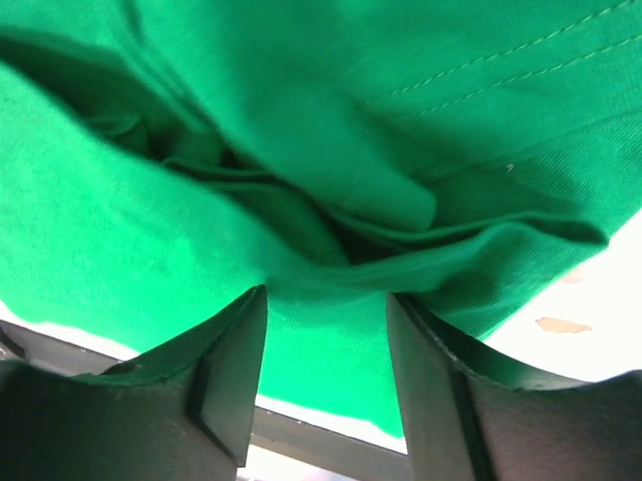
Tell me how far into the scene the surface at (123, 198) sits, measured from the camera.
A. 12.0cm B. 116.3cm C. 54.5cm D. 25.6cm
A.
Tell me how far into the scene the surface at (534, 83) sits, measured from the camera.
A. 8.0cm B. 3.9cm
A.
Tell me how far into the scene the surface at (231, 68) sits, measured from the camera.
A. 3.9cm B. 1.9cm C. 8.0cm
C.
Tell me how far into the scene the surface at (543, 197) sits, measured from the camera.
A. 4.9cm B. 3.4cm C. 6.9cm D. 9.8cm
D.
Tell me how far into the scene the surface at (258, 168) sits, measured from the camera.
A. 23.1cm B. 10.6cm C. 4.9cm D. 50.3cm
B.
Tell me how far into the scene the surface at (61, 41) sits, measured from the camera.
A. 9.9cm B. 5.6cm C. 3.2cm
A.
